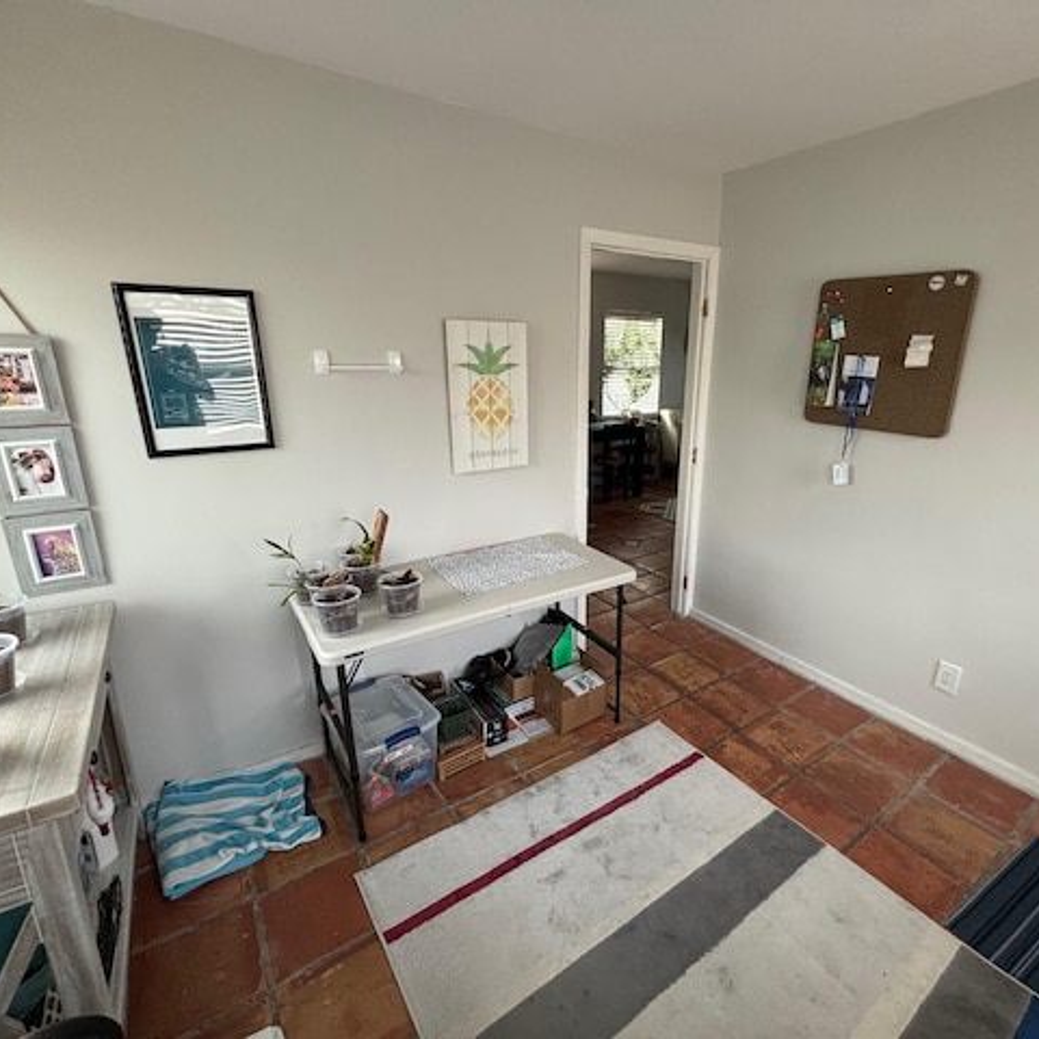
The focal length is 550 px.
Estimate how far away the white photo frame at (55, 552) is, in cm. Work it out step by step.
Edges: (11, 559), (100, 543)
Actual size ≈ 26.4 cm
Size in the image = √((100 − 11)² + (559 − 543)²) = 90 px
Distance = focal length × actual size / size in the image = 550 × 26.4 / 90 = 161.3 cm
